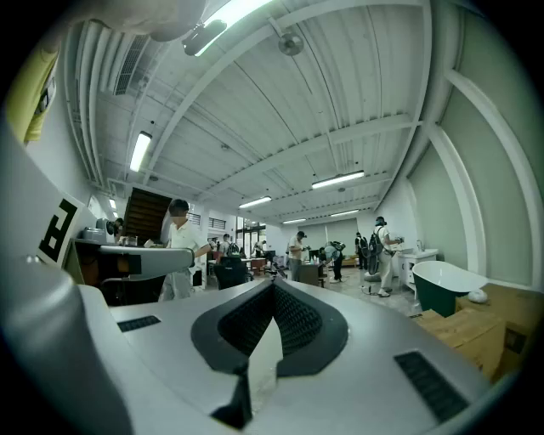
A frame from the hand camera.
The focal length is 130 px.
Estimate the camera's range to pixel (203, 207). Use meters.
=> 4.018
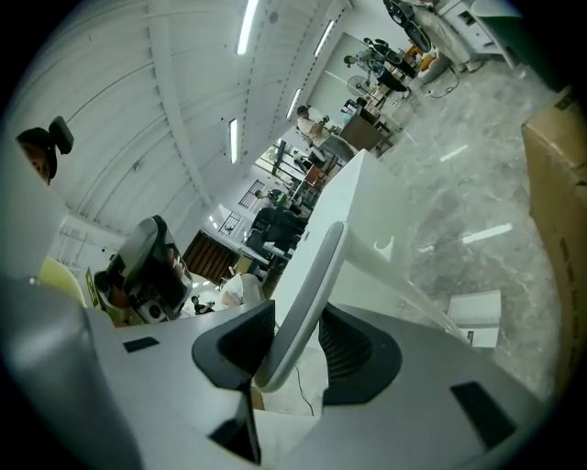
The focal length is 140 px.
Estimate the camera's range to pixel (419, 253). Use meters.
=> 0.715
